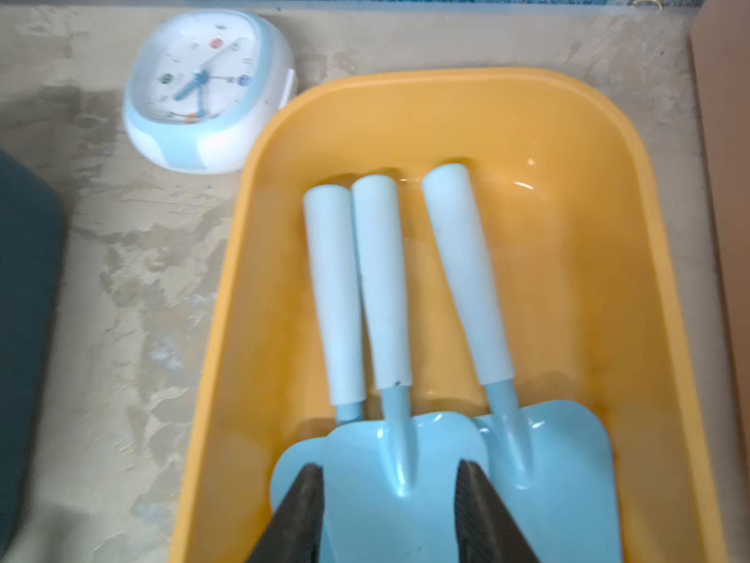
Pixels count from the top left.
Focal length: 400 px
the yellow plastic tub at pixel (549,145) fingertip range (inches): 6.6
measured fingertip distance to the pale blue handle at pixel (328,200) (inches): 5.6
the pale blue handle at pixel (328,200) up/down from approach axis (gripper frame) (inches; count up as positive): 1.0
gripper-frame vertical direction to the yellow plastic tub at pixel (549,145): up
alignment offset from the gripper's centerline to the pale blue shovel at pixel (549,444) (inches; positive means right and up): (2.7, -2.0)
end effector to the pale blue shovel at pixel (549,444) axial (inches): 2.3
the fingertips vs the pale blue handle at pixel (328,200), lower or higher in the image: lower
